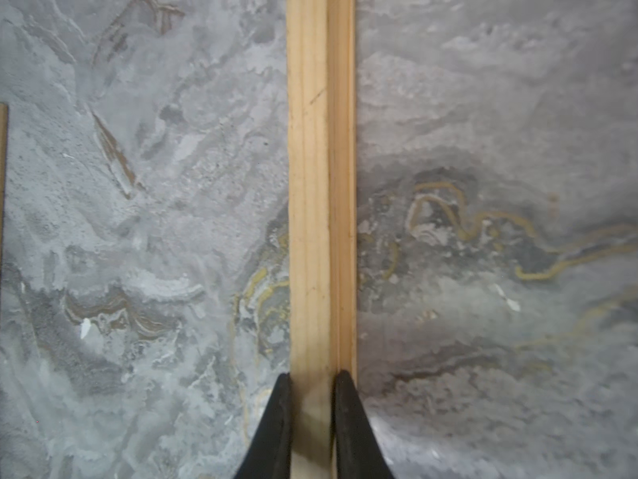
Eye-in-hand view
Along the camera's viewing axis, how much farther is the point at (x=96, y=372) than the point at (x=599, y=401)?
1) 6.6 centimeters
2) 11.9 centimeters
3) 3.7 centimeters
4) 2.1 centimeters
1
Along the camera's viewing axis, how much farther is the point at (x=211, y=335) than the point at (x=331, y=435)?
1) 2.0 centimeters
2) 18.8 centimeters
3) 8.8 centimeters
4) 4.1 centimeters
4
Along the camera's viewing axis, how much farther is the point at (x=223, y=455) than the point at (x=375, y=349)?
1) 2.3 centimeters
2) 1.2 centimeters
1
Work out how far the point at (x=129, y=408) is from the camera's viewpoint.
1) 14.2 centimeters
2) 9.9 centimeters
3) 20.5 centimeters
1
